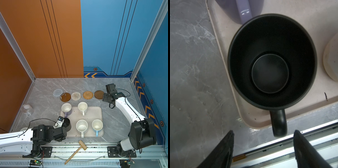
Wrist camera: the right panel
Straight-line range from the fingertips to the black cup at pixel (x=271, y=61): 0.12 m.
